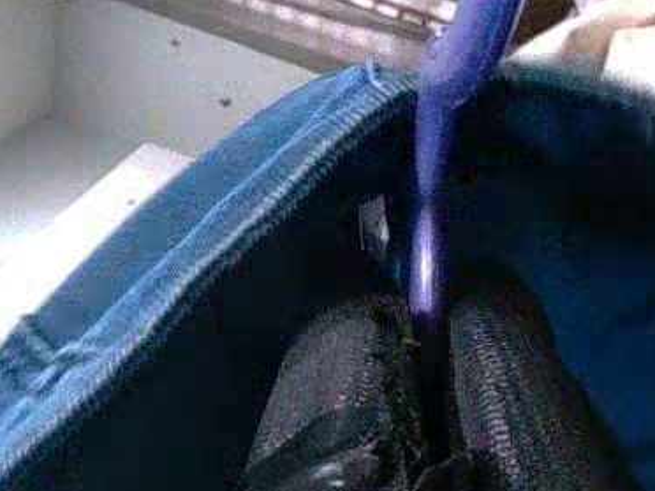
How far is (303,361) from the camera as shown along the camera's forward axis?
0.070 metres

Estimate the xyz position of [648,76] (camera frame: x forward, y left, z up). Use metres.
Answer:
(0.546, -0.252, 0.133)

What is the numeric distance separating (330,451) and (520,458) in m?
0.016

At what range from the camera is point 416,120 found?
0.091 metres

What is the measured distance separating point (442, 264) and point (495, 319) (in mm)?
10

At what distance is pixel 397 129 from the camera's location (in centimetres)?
9.1

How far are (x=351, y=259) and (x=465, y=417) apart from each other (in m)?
0.033

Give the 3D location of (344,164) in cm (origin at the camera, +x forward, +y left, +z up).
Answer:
(8.9, -0.2, 1.0)

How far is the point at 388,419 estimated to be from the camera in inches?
2.43

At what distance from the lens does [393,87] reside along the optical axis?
0.092m

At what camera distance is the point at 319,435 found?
0.061 metres

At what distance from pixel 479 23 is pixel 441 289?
0.097ft

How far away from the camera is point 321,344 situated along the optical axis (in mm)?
72

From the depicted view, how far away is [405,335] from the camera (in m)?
0.073

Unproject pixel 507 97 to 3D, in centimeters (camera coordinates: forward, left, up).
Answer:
(9.4, -2.4, 2.0)

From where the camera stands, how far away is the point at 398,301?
0.259 feet
